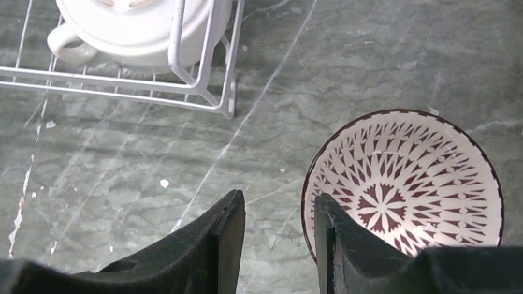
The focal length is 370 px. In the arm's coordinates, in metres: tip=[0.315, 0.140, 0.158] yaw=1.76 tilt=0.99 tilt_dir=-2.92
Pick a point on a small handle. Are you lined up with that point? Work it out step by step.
Small handle: pixel (63, 36)
Where the gripper would land if it went straight down: (299, 195)
Error right in the picture ~ -0.147 m
Error up in the picture ~ 0.100 m
Picture right, in the arm's axes = (cos(yaw), sin(yaw)) = (cos(1.76), sin(1.76)) = (-0.188, 0.982)
Picture up, in the arm's axes = (-sin(yaw), cos(yaw)) = (-0.982, -0.188)
Move = error right * picture right + error up * picture up = -0.147 * (-0.188, 0.982) + 0.100 * (-0.982, -0.188) = (-0.071, -0.163) m
Goal = tip + move = (0.315, 0.140) + (-0.071, -0.163) = (0.244, -0.023) m
Length of the move = sqrt((-0.071)**2 + (-0.163)**2) = 0.178 m
Lined up (within 0.02 m)? 0.178 >= 0.02, so no
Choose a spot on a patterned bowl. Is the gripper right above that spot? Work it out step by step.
Patterned bowl: pixel (410, 176)
Where the gripper would land if it went straight down: (299, 195)
Error right in the picture ~ 0.077 m
Error up in the picture ~ 0.013 m
Picture right, in the arm's axes = (cos(yaw), sin(yaw)) = (cos(1.76), sin(1.76)) = (-0.188, 0.982)
Picture up, in the arm's axes = (-sin(yaw), cos(yaw)) = (-0.982, -0.188)
Move = error right * picture right + error up * picture up = 0.077 * (-0.188, 0.982) + 0.013 * (-0.982, -0.188) = (-0.027, 0.073) m
Goal = tip + move = (0.315, 0.140) + (-0.027, 0.073) = (0.288, 0.213) m
Length of the move = sqrt((-0.027)**2 + 0.073**2) = 0.078 m
Lined up (within 0.02 m)? 0.078 >= 0.02, so no
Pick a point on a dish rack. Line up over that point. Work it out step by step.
Dish rack: pixel (202, 87)
Where the gripper would land if it went straight down: (299, 195)
Error right in the picture ~ -0.051 m
Error up in the picture ~ 0.060 m
Picture right, in the arm's axes = (cos(yaw), sin(yaw)) = (cos(1.76), sin(1.76)) = (-0.188, 0.982)
Picture up, in the arm's axes = (-sin(yaw), cos(yaw)) = (-0.982, -0.188)
Move = error right * picture right + error up * picture up = -0.051 * (-0.188, 0.982) + 0.060 * (-0.982, -0.188) = (-0.049, -0.061) m
Goal = tip + move = (0.315, 0.140) + (-0.049, -0.061) = (0.266, 0.079) m
Length of the move = sqrt((-0.049)**2 + (-0.061)**2) = 0.078 m
Lined up before moving (within 0.02 m)? 0.078 >= 0.02, so no
